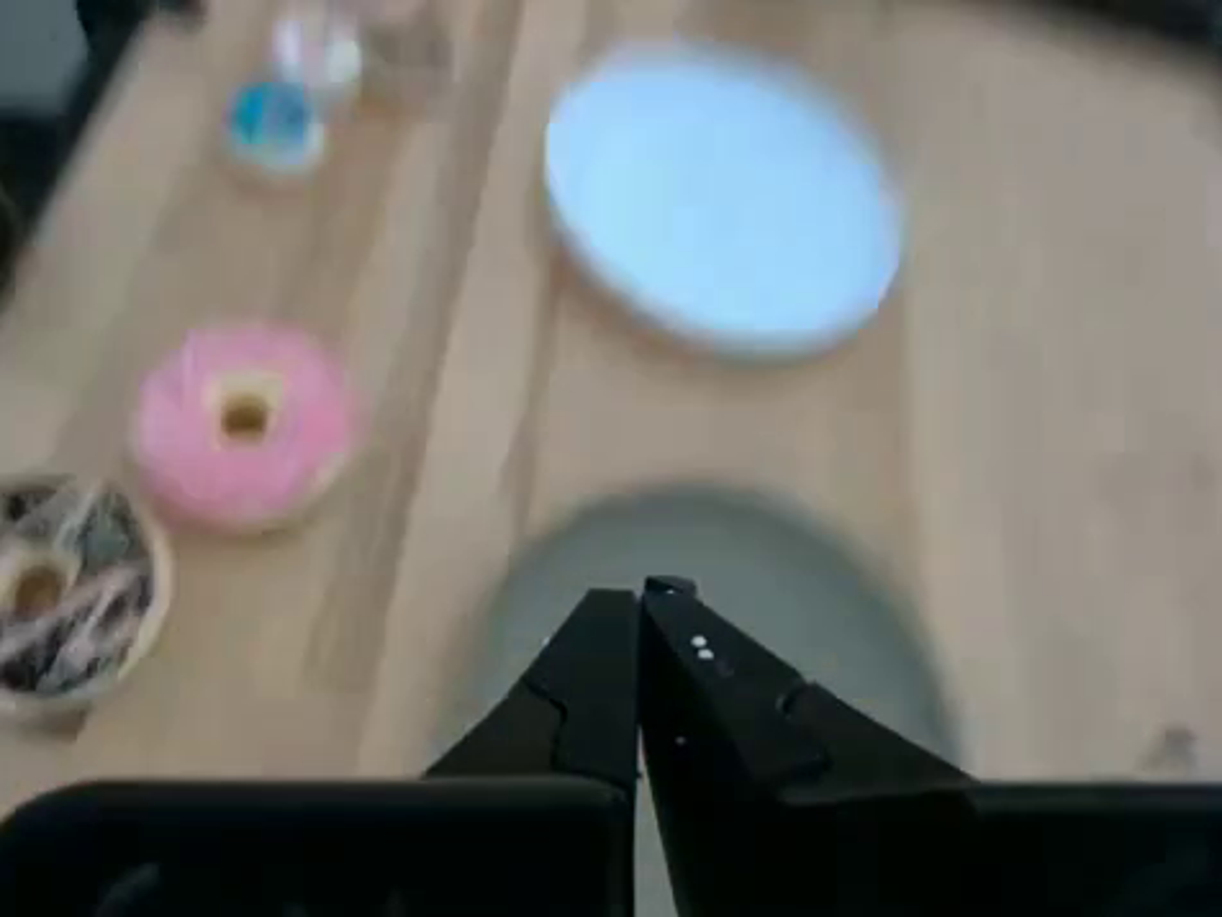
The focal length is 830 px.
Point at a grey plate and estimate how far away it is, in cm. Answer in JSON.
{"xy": [781, 579], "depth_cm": 35.3}
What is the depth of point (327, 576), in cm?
31.4
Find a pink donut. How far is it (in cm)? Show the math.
Position in the image: (245, 422)
Edge pixels: (166, 502), (321, 347)
Span in pixels = √((321 − 166)² + (502 − 347)²) = 219 px
True span ≈ 8.1 cm
Distance from the camera = focal length × true span ÷ span in pixels = 830 × 8.1 ÷ 219 = 30.7 cm
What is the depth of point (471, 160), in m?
0.41
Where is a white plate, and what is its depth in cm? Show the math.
Position in the image: (722, 206)
Edge pixels: (584, 79), (870, 317)
Span in pixels = √((870 − 584)² + (317 − 79)²) = 372 px
True span ≈ 18.9 cm
Distance from the camera = focal length × true span ÷ span in pixels = 830 × 18.9 ÷ 372 = 42.2 cm
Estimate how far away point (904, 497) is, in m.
0.39
